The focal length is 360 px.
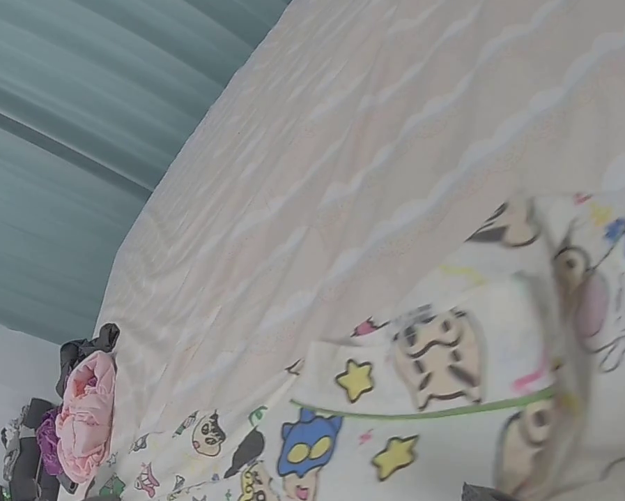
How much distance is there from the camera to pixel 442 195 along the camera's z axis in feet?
0.774

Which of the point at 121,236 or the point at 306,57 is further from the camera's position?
the point at 121,236

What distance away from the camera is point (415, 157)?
27.2 cm

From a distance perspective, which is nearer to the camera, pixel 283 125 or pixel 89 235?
pixel 283 125

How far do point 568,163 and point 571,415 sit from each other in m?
0.133

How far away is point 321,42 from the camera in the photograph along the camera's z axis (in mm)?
579

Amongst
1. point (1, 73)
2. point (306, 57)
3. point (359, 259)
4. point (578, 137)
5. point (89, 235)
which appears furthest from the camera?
point (89, 235)

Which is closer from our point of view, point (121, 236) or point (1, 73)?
point (1, 73)

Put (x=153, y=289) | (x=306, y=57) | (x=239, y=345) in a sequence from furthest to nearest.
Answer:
(x=153, y=289), (x=306, y=57), (x=239, y=345)

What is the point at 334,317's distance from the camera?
0.256 m

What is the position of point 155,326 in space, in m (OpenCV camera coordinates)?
(-0.271, 0.125, 0.576)

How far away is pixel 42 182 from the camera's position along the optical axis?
149.9cm

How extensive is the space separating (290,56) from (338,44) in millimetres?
214

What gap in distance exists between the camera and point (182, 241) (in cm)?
67.0

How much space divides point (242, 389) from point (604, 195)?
29.0cm

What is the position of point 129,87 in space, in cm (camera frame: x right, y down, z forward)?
(-73.9, -70.6, 136.4)

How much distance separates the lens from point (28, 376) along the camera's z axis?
1.922m

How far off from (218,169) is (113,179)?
46.59 inches

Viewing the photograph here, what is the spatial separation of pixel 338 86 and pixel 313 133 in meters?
0.070

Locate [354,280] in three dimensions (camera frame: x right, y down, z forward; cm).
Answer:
(3.0, 2.1, 25.9)

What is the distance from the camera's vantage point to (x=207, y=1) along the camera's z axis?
1.227m

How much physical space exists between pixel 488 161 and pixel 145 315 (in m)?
0.648

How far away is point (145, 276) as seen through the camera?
2.615 ft
